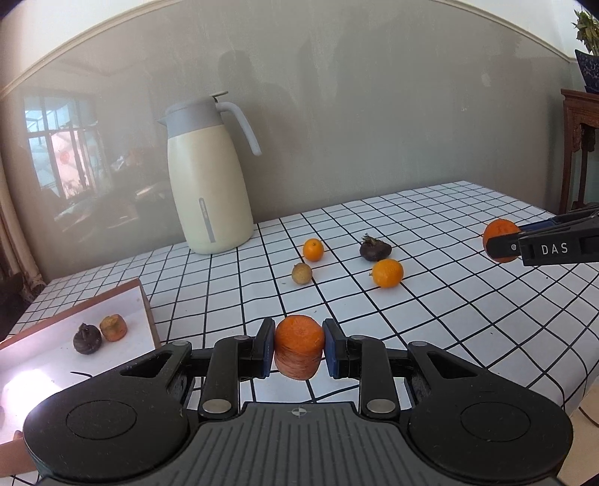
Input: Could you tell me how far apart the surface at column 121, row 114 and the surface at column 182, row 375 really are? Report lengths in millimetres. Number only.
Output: 612
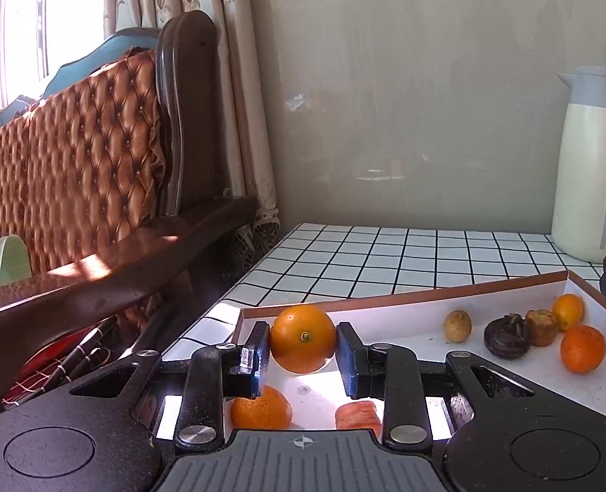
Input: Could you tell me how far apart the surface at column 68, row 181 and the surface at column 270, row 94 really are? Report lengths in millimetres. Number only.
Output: 428
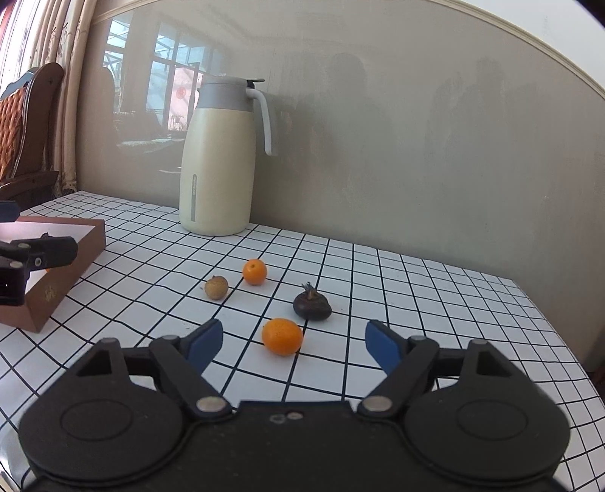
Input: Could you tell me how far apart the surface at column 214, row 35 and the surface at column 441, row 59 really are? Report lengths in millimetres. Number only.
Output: 472
